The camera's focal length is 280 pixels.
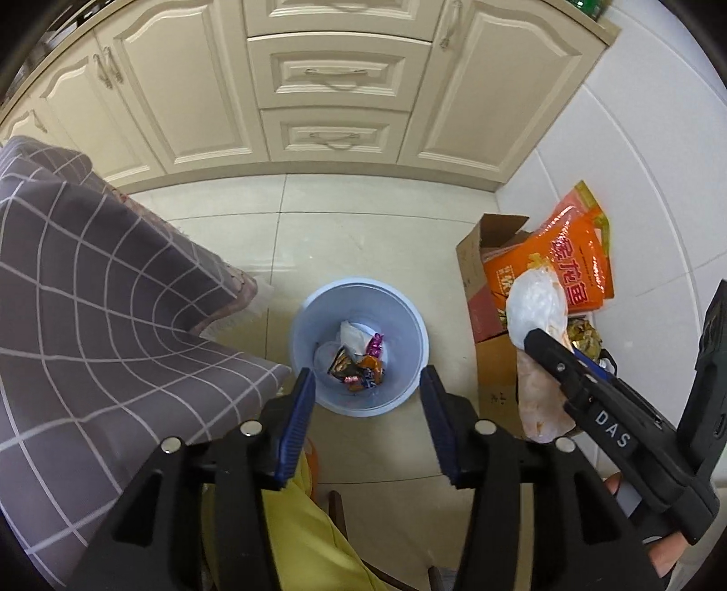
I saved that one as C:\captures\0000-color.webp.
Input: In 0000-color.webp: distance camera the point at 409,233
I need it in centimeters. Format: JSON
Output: {"value_cm": 85.5}
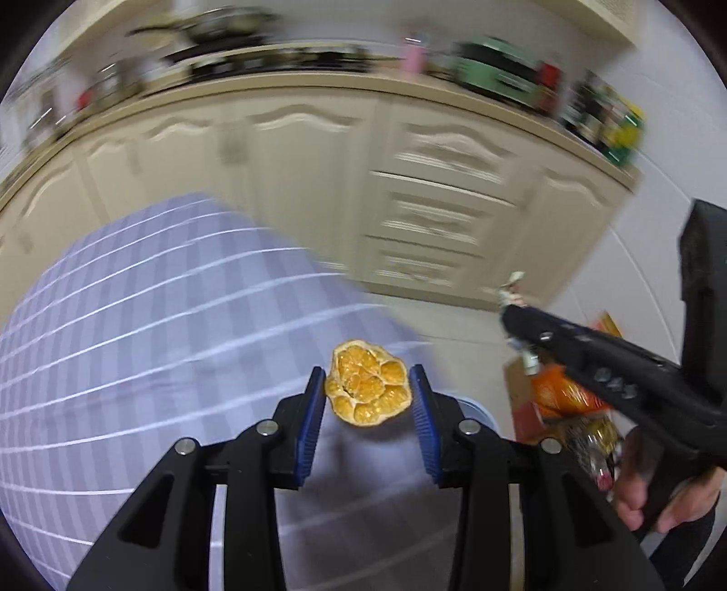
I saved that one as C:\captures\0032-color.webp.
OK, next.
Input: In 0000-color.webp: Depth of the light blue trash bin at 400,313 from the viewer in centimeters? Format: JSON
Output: {"value_cm": 54.9}
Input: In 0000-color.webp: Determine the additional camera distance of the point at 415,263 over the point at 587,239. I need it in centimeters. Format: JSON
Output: {"value_cm": 34.8}
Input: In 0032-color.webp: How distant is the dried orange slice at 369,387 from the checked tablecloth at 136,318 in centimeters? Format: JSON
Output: {"value_cm": 18.6}
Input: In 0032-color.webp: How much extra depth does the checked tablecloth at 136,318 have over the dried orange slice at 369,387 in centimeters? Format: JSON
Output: {"value_cm": 4.6}
